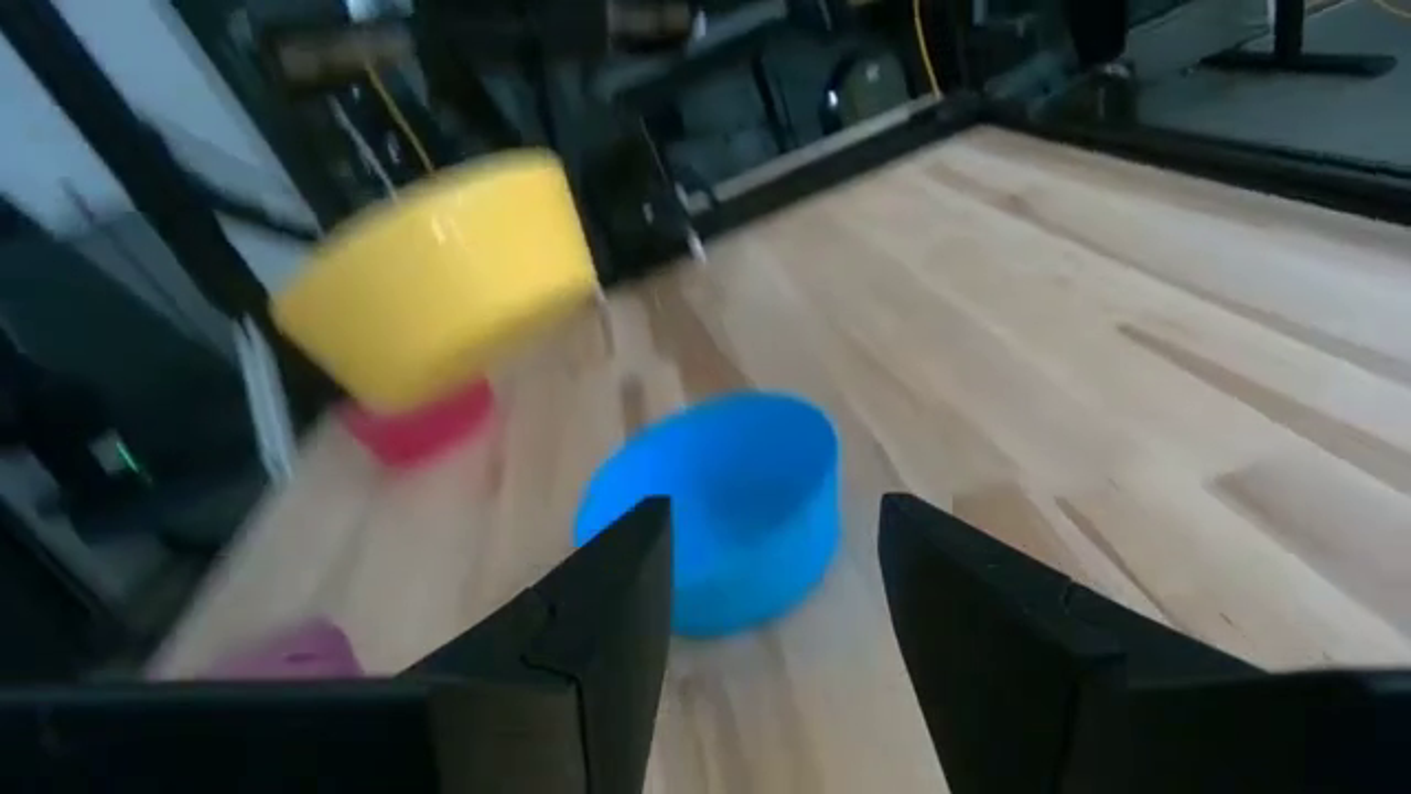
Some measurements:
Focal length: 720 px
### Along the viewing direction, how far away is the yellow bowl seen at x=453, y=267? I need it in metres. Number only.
0.224

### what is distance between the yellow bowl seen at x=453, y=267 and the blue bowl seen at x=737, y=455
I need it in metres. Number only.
0.180

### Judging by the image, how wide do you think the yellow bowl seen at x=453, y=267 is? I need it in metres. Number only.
0.061

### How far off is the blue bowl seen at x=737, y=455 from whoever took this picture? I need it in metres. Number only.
0.362

